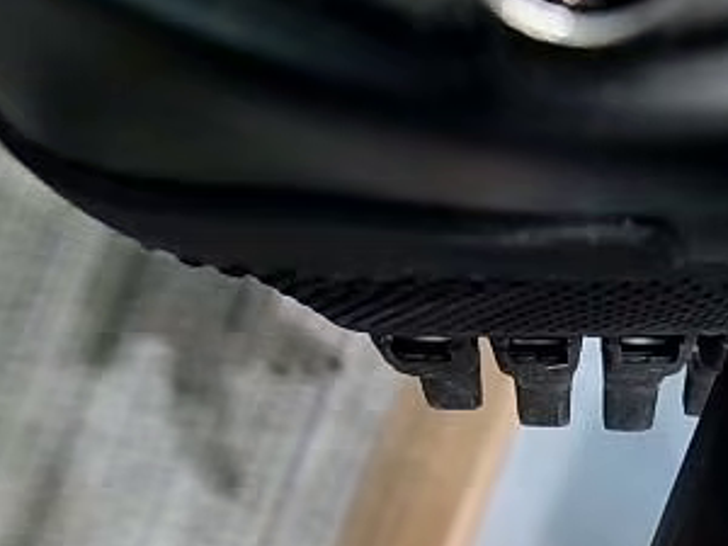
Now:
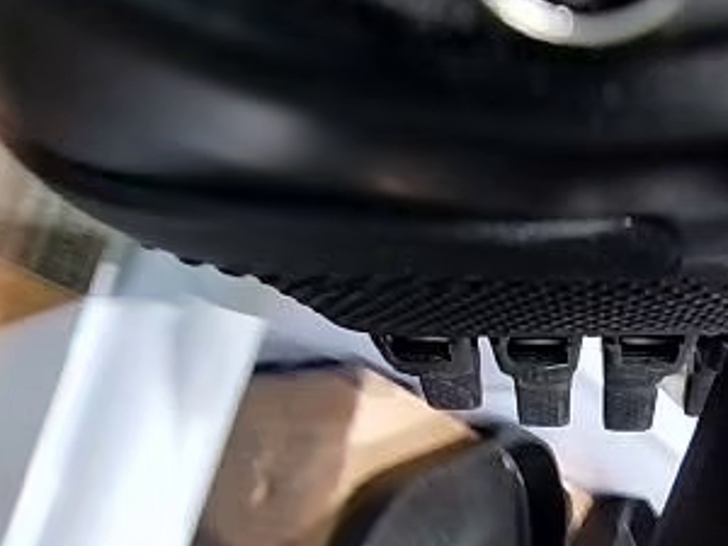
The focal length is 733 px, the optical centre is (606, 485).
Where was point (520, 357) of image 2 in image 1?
on the gripper
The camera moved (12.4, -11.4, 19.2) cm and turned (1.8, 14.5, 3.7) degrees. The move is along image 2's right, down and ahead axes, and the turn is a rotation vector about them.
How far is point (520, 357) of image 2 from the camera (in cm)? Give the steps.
Match in image 1: it moves with the camera, so can't triangulate
Depth ≈ 14.7 cm
